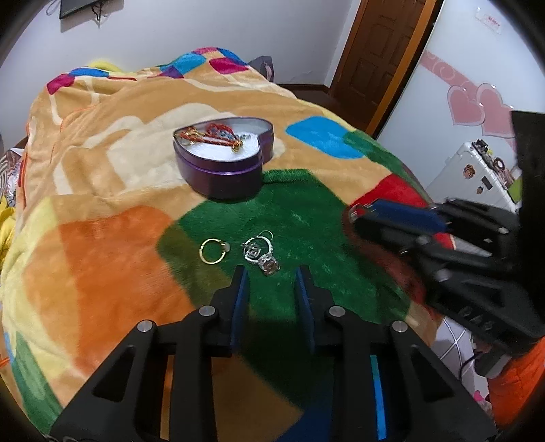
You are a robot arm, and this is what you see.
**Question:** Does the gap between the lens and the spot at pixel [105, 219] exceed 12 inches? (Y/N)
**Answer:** N

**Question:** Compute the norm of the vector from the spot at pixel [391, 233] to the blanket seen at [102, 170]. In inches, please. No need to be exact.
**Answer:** The distance is about 10 inches.

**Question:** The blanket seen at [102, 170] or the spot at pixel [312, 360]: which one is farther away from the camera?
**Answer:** The blanket seen at [102, 170] is the more distant one.

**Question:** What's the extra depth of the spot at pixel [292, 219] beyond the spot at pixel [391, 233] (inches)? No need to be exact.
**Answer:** The spot at pixel [292, 219] is farther by 2 inches.

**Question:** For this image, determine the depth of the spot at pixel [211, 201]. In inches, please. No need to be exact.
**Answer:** 7 inches or so.

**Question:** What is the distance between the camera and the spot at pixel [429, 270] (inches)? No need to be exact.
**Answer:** The spot at pixel [429, 270] sits about 3 inches away.

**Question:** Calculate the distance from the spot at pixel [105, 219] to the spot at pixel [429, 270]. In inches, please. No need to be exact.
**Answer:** That's roughly 9 inches.

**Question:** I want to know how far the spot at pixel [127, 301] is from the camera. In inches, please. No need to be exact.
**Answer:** 3 inches, roughly.

